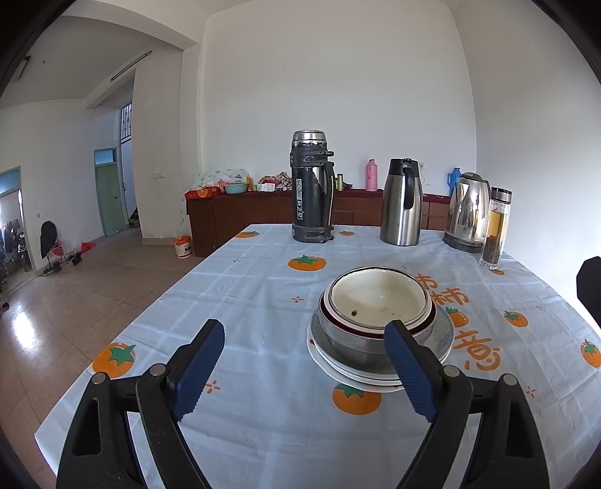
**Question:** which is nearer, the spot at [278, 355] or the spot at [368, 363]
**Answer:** spot at [368, 363]

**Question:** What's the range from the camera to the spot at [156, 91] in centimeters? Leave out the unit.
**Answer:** 240.8

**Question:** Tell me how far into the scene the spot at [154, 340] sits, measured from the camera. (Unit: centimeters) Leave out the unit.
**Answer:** 28.8

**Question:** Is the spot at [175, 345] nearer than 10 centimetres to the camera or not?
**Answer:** No.

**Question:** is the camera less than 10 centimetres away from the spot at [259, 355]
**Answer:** No.

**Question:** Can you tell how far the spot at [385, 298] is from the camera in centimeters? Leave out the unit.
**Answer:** 26.7

